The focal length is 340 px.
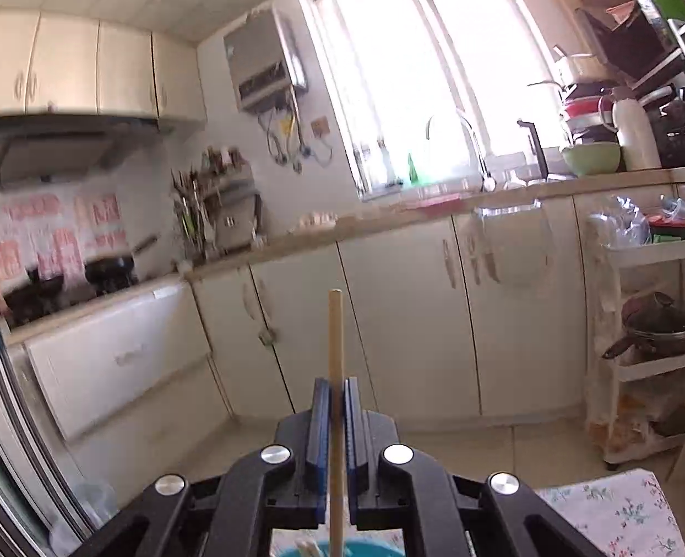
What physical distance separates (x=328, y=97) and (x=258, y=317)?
1.119 m

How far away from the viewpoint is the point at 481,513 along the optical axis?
0.203 ft

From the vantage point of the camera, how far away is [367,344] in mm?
1126

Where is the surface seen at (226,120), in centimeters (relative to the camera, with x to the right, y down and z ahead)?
(-66.0, -92.2, 173.1)

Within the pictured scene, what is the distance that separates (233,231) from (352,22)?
1.325 meters

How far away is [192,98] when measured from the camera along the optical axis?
5.491 ft

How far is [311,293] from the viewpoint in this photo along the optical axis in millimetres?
1162

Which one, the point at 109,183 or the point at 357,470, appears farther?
the point at 109,183

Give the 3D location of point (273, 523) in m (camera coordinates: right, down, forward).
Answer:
(-0.016, 0.057, 0.063)

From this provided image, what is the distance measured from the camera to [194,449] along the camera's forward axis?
3.997 ft

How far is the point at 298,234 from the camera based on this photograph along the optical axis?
1.243 m

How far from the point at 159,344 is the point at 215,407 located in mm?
426

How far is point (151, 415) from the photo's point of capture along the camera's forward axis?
1.063 meters

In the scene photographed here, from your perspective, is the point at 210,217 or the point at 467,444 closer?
the point at 467,444

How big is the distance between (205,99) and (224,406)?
1.761 metres

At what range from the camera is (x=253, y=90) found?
147.4 cm
